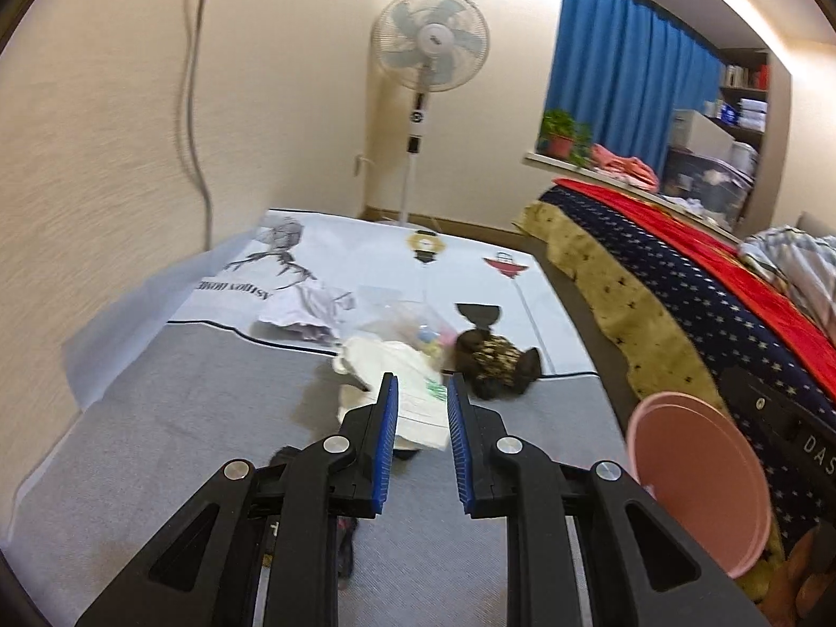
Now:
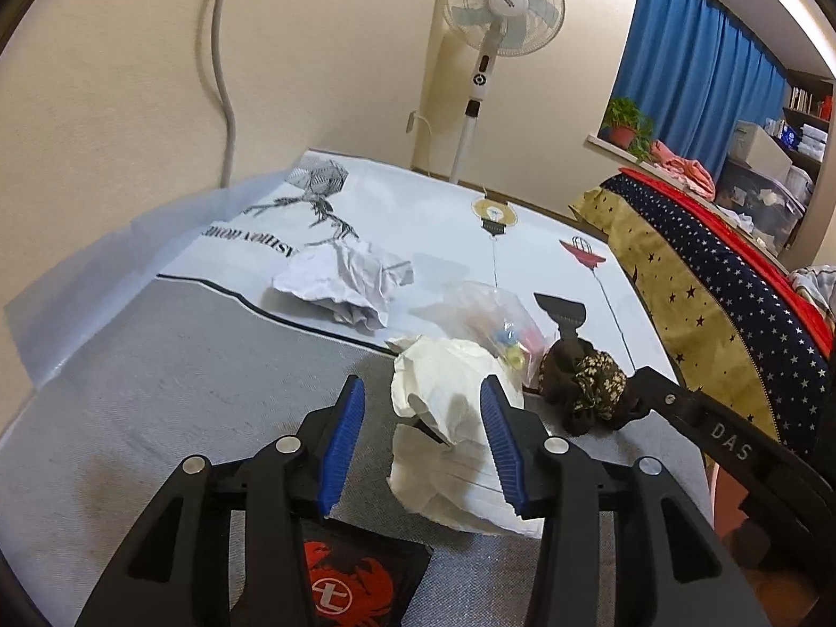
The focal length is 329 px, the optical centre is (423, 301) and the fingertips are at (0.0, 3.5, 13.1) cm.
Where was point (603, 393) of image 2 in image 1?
[500, 365]
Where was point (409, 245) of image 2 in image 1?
[355, 279]
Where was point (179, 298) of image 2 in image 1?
[189, 335]
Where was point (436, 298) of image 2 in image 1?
[375, 317]
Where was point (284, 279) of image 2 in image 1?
[265, 314]
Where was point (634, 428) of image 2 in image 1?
[541, 392]
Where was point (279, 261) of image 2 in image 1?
[259, 302]
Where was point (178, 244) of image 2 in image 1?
[180, 297]
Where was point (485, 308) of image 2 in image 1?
[408, 318]
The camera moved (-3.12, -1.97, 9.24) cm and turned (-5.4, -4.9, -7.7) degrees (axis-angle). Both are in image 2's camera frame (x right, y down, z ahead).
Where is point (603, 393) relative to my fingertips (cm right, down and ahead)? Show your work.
Same point in image 1: (500, 365)
Lens distortion: too large to triangulate
Estimated depth ≈ 18.0 cm
Right of the camera ≈ 11.4 cm
Down from the camera ≈ 5.9 cm
Offset = (right, down, depth) - fingertips = (11.4, 5.9, 18.0) - (0.0, 3.5, 13.1) = (11.4, 2.4, 4.9) cm
Between the fingers? no
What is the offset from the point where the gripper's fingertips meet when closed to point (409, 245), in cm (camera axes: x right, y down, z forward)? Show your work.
Same point in image 1: (355, 279)
Lens distortion: too large to triangulate
Estimated depth ≈ 32.9 cm
Right of the camera = (x - centre x) · depth / focal length = (409 - 423) · 32.9 / 329 = -1.4 cm
Down from the camera = (y - centre y) · depth / focal length = (245 - 301) · 32.9 / 329 = -5.6 cm
Offset = (right, down, depth) - fingertips = (-1.4, -5.6, 32.9) - (0.0, 3.5, 13.1) = (-1.4, -9.1, 19.8) cm
Between the fingers? no
